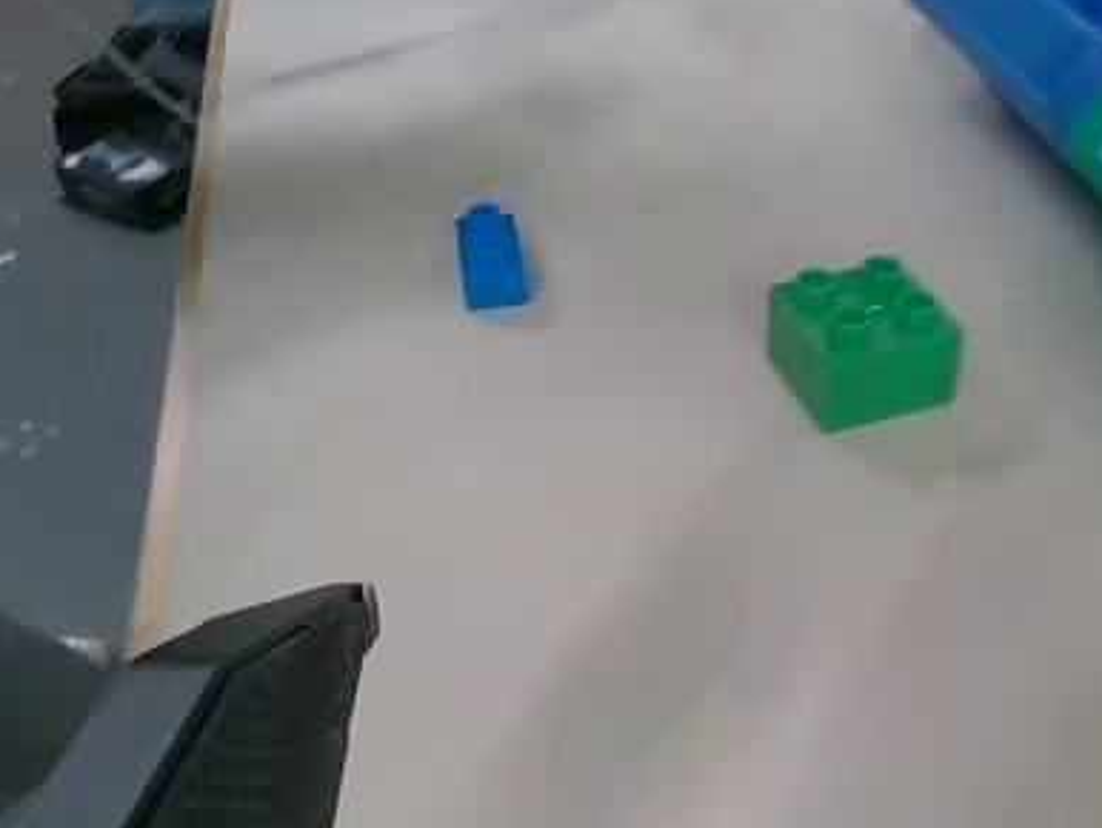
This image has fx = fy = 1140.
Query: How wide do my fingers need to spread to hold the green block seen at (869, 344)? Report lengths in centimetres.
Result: Probably around 4.1 centimetres.
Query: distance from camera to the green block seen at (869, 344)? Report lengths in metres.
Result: The camera is 0.235 metres from the green block seen at (869, 344).
